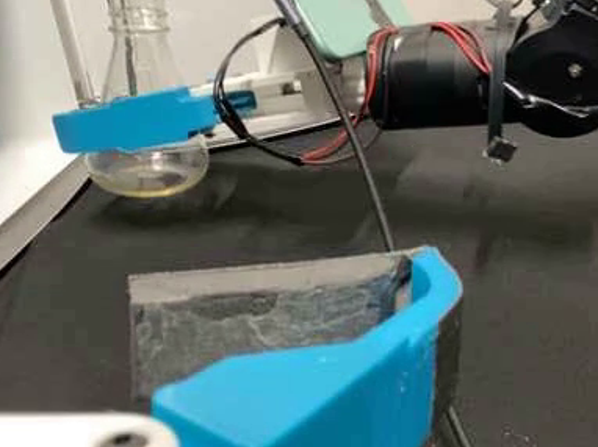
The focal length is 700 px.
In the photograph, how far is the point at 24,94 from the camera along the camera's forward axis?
0.578m

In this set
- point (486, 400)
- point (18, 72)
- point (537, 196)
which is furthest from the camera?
point (18, 72)

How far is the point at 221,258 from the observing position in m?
0.451

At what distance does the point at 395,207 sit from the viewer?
487 mm

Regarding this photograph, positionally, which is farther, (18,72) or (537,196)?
(18,72)

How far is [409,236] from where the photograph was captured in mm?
447

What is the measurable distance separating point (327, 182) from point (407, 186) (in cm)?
6.3

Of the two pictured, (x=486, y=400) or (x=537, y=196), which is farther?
(x=537, y=196)

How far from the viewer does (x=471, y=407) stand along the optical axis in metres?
0.308

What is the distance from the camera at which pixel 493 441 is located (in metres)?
0.289

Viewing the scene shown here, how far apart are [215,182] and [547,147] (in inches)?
10.52

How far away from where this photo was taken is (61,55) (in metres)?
0.566

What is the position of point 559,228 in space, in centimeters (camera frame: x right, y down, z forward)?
(16.5, 0.3, 43.5)

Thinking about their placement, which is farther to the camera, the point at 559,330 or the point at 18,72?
the point at 18,72

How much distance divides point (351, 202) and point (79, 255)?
0.189 m

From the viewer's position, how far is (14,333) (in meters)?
0.402

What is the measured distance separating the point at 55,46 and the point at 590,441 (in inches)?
18.70

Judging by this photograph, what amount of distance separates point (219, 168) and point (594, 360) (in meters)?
0.350

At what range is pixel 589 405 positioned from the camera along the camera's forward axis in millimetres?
301

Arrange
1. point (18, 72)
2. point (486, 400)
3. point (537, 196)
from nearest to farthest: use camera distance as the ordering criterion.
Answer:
point (486, 400) < point (537, 196) < point (18, 72)

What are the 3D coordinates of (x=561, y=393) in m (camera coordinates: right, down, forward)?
(0.116, 0.075, 0.309)

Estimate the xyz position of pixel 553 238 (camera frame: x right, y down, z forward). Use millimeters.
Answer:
(157, 9, 427)

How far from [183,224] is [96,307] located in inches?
4.11
